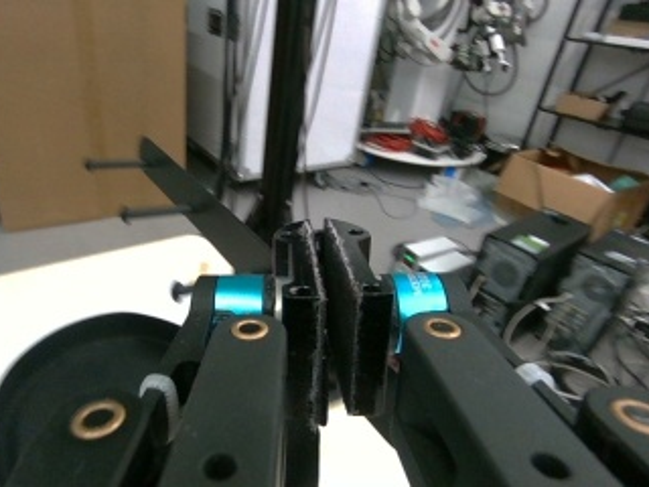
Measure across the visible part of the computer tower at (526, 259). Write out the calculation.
Actual size ≈ 25.4 cm
Edge pixels: (501, 227), (550, 291)
Size in the image = sqrt((550 - 501)^2 + (291 - 227)^2) = 81 px
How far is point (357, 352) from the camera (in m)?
0.080
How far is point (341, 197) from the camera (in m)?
2.365
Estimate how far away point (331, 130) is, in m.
2.350
